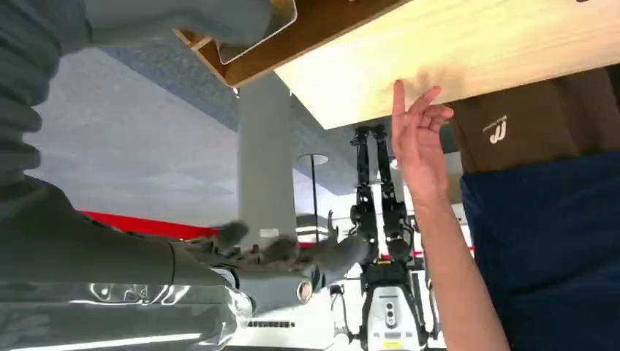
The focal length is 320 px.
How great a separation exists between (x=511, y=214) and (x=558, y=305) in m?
0.13

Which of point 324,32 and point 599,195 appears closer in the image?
point 324,32

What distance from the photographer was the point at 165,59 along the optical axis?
1.50 m

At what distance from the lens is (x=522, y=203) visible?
1.483ft

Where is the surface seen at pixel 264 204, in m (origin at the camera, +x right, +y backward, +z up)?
(-0.174, -1.190, -0.101)

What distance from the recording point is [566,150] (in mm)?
431

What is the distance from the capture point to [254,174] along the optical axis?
1239 mm

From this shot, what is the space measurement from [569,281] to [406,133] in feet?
0.93

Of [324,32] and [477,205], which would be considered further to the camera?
[477,205]

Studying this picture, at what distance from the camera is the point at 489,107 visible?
0.49 meters

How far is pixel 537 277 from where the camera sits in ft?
1.40

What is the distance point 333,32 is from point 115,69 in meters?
1.73

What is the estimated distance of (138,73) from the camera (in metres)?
1.58

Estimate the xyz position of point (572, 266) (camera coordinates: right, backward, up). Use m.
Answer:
(0.338, -0.405, -0.115)

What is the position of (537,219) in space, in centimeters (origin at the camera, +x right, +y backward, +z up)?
(31.5, -43.7, -5.9)

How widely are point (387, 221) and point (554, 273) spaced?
157.7 cm

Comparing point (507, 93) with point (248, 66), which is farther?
point (507, 93)

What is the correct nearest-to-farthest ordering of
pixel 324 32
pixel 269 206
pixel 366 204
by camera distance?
pixel 324 32 < pixel 269 206 < pixel 366 204

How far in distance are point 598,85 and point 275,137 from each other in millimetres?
1049

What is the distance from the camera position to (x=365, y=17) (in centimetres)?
15.1

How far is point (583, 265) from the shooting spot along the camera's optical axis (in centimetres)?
39.8

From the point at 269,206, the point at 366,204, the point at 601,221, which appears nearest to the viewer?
the point at 601,221

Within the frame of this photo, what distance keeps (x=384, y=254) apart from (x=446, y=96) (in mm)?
1617
